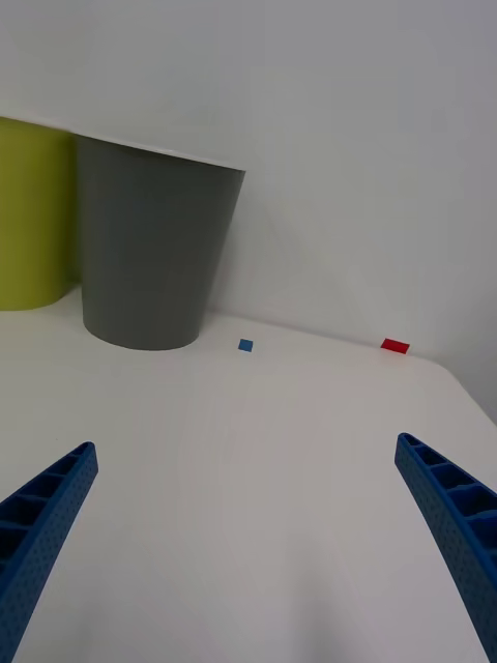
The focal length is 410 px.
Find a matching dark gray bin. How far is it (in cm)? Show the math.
Location: (150, 247)
Endpoints: (80, 236), (216, 266)
Size in the image = sqrt((216 - 80)^2 + (266 - 236)^2) = 139 px
Actual size ≈ 16.2 cm
Distance from the camera = focal length * actual size / size in the image = 410 * 16.2 / 139 = 47.8 cm
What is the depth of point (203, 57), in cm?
53.1
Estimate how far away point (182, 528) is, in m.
0.28
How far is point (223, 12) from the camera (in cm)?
51.0
